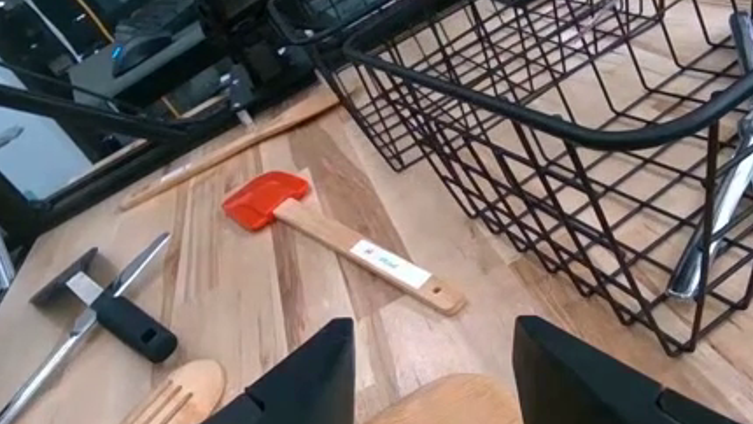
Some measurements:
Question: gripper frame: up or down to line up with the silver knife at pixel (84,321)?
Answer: Go down.

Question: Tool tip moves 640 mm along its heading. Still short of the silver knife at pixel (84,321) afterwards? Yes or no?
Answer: no

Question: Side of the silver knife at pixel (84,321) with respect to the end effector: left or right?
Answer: Pretty sure it's left.

